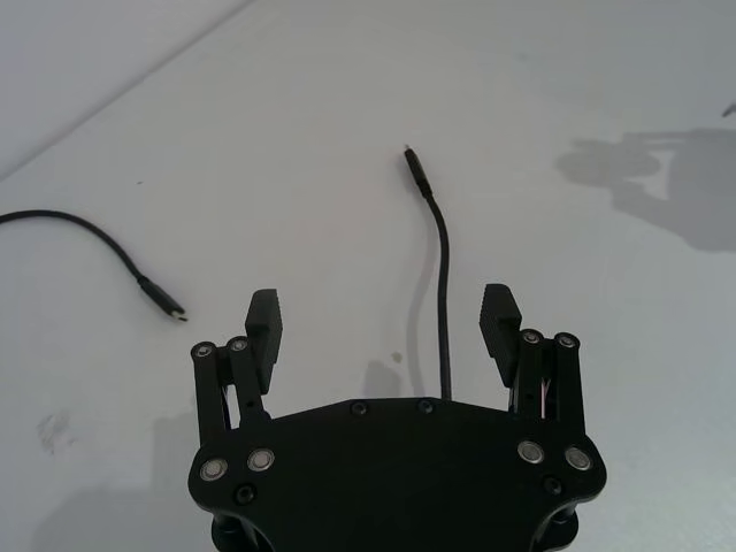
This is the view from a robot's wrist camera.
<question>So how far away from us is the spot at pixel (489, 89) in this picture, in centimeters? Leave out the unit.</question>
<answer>34.4</answer>
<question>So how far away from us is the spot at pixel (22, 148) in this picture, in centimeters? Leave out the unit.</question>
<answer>30.6</answer>
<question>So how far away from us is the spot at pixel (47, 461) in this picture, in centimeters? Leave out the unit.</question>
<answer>20.3</answer>
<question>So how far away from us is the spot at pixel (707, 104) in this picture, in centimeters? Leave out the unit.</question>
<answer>32.1</answer>
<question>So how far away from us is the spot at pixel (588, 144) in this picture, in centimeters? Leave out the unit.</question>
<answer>30.6</answer>
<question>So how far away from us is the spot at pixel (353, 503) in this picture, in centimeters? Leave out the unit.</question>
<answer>9.7</answer>
